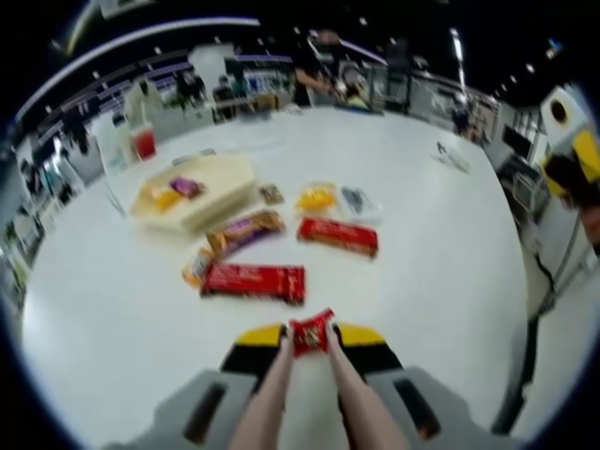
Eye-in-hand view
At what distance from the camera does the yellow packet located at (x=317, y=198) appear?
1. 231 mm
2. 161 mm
1. 231 mm
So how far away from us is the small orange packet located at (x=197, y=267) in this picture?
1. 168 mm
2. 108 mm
1. 168 mm
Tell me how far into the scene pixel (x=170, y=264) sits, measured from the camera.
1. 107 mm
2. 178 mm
2. 178 mm
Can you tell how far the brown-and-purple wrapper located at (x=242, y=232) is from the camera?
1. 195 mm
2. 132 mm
1. 195 mm
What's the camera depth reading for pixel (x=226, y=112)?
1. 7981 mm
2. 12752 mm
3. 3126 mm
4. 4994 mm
3. 3126 mm
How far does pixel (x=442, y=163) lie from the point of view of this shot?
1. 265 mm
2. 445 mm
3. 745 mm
2. 445 mm
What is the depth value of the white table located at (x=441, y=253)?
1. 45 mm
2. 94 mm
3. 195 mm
3. 195 mm
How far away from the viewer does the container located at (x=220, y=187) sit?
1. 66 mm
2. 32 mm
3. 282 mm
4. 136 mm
3. 282 mm
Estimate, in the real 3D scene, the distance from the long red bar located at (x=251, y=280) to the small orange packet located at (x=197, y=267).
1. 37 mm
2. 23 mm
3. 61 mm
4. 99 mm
3. 61 mm
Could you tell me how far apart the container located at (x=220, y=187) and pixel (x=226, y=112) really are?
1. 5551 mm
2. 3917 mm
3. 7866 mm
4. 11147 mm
2. 3917 mm
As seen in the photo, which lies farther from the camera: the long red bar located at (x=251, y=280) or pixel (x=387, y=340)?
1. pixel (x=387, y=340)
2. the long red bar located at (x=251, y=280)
2. the long red bar located at (x=251, y=280)
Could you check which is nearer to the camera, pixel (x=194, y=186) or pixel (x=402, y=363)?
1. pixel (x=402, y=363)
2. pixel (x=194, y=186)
1. pixel (x=402, y=363)
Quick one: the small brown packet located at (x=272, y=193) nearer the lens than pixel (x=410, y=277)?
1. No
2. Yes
1. No
